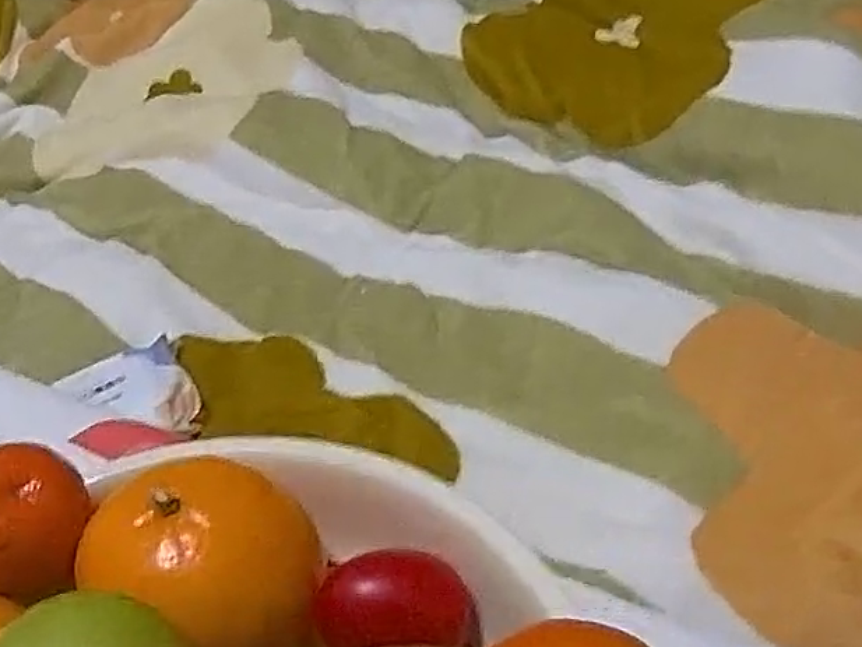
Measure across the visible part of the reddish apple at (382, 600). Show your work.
Real size ≈ 3.6 cm
Opposite edges: (314, 602), (472, 599)
Apparent size = sqrt((472 - 314)^2 + (602 - 599)^2) = 158 px
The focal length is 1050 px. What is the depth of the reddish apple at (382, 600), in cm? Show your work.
Depth = focal length * real size / apparent size = 1050 * 3.6 / 158 = 23.9 cm
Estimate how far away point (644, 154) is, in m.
0.70
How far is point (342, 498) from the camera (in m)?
0.26
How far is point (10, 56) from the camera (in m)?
0.95
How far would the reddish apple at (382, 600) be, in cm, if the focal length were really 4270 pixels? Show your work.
Depth = focal length * real size / apparent size = 4270 * 3.6 / 158 = 97.3 cm
